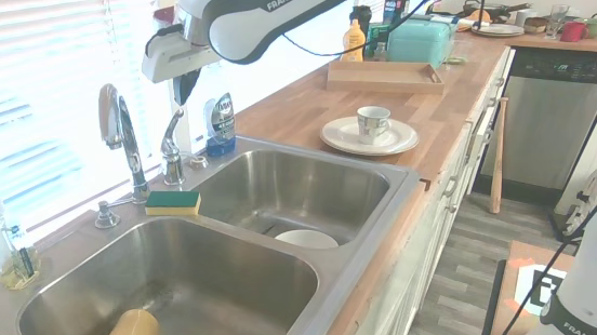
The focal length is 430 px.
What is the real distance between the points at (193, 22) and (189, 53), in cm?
7.2
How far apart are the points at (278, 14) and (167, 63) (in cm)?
24.5
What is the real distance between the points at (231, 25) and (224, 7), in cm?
2.4
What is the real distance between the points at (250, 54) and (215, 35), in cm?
5.3
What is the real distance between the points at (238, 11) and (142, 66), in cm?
23.8
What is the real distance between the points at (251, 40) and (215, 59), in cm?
24.9
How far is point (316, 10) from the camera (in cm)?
53.2
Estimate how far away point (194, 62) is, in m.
0.764
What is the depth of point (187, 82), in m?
0.812
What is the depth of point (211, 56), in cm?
78.7
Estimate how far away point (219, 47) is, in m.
0.591
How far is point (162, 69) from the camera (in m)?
0.721
